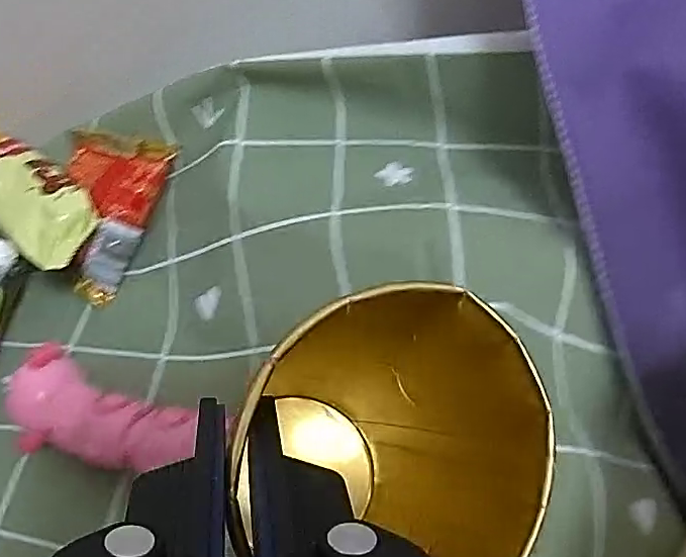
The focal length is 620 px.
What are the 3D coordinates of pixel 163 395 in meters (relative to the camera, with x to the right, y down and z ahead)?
(-0.076, 0.051, 0.256)

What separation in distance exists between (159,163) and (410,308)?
202 mm

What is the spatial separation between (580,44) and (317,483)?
0.187 metres

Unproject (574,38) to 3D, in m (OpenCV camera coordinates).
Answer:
(0.088, -0.085, 0.207)

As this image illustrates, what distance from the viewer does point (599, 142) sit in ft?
0.713

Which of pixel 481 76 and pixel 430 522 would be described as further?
pixel 481 76

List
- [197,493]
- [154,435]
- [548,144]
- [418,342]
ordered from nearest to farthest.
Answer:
[197,493] → [418,342] → [154,435] → [548,144]

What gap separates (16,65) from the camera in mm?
298

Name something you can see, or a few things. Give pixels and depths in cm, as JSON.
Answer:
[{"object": "red paper cup", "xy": [407, 424], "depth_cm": 14.6}, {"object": "green cloth", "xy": [362, 191], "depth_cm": 25.4}, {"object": "pink caterpillar toy", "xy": [99, 419], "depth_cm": 21.6}]

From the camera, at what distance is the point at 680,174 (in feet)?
0.727

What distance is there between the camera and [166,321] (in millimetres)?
282

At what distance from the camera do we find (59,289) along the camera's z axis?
0.301 m

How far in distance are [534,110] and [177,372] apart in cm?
19.1

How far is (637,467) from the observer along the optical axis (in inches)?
8.09

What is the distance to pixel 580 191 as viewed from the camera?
0.219 metres

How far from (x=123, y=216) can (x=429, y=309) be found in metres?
0.201

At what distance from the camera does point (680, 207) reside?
226mm

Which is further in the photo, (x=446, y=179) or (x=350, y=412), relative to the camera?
(x=446, y=179)
